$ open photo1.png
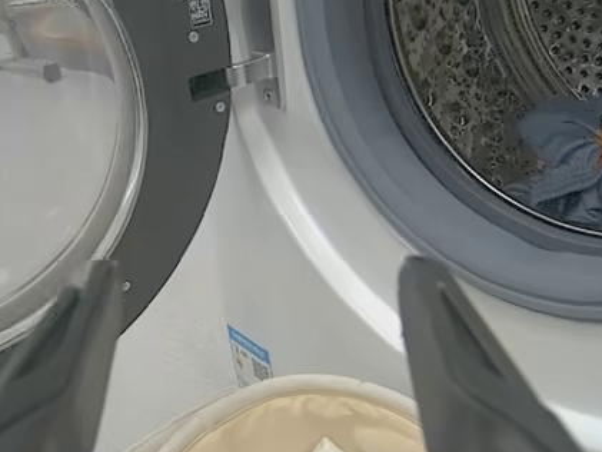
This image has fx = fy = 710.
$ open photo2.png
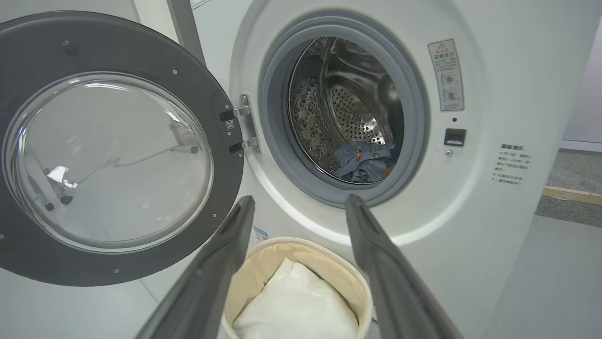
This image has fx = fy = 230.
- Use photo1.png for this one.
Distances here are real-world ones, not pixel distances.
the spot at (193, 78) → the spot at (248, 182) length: 125 mm
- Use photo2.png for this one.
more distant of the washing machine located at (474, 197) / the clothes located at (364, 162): the clothes
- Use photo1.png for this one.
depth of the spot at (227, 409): 546 mm
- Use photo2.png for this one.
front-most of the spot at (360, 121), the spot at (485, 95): the spot at (485, 95)
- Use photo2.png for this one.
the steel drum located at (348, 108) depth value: 752 mm
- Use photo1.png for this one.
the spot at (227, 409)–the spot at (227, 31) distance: 283 mm
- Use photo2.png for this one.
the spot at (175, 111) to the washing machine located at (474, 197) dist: 493 mm
